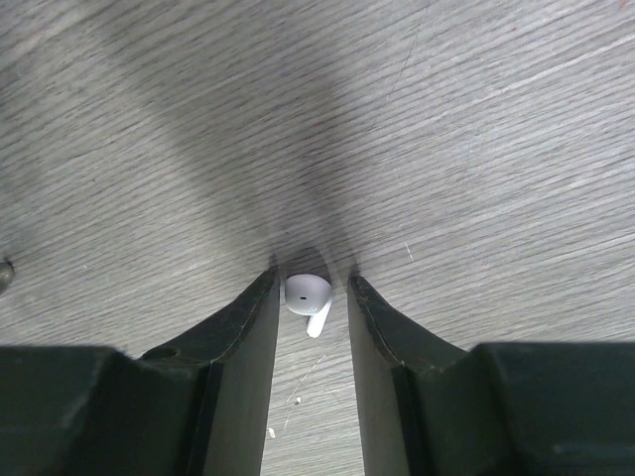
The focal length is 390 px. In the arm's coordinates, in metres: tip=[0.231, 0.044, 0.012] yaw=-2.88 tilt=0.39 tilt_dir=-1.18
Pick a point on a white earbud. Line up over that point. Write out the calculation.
White earbud: at (308, 292)
Where the gripper would land: (311, 284)
Gap right in the picture ≈ -0.001 m
Gap up in the picture ≈ 0.000 m
Picture right, in the arm's axes = (cos(yaw), sin(yaw)) = (cos(-2.88), sin(-2.88)) = (-0.966, -0.259)
Picture up, in the arm's axes = (-sin(yaw), cos(yaw)) = (0.259, -0.966)
Move = gap right × picture right + gap up × picture up = -0.001 × (-0.966, -0.259) + 0.000 × (0.259, -0.966) = (0.001, 0.000) m
New position = tip + move = (0.231, 0.044) + (0.001, 0.000) = (0.232, 0.044) m
Length of the move = √(0.001² + 0.000²) = 0.001 m
Already lined up (within 0.02 m)? 0.001 < 0.02, so yes
